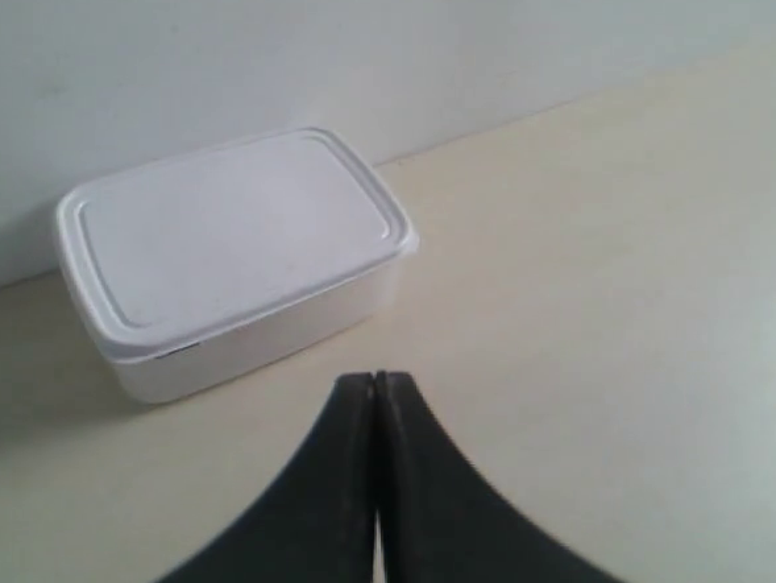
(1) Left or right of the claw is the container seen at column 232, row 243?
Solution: From what I can see, left.
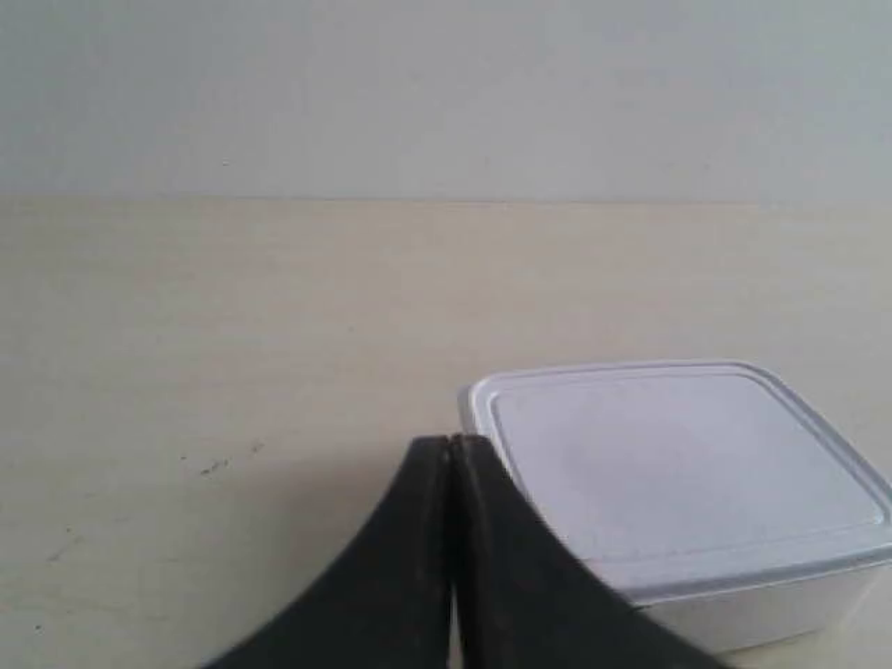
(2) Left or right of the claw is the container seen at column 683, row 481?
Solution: From what I can see, right.
